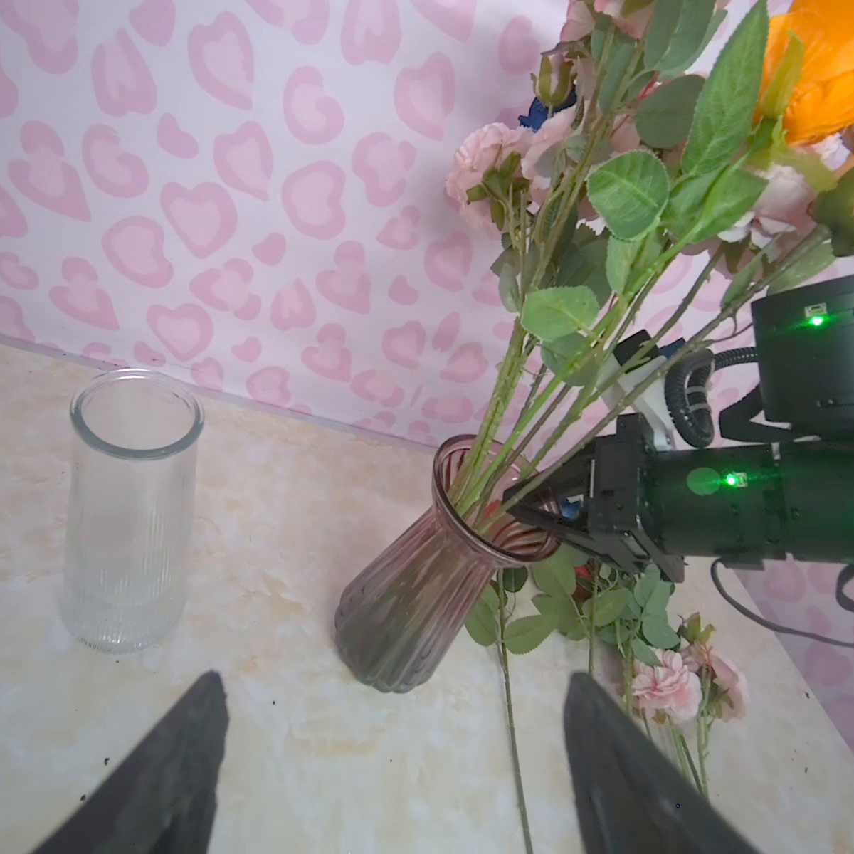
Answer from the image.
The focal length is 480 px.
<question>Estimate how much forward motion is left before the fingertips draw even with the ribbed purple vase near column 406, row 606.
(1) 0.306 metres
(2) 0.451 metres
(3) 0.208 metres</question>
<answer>(3)</answer>
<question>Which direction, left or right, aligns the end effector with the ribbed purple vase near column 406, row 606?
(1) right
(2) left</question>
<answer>(1)</answer>
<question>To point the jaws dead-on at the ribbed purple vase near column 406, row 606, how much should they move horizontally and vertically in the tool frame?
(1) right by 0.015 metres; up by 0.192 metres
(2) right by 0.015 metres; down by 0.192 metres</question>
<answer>(2)</answer>
